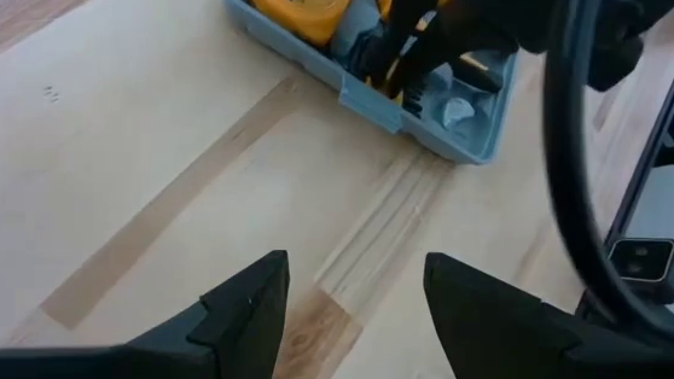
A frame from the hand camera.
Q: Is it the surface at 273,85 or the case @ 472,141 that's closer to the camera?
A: the surface at 273,85
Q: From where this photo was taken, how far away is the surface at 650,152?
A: 16.3 inches
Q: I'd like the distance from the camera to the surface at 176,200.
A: 7.9 inches
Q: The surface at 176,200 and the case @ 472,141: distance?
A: 8.0 inches
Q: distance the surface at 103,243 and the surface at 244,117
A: 3.8 inches
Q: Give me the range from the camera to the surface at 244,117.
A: 8.8 inches
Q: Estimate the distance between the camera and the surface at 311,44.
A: 9.2 inches
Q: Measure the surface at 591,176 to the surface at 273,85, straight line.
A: 12.0 inches
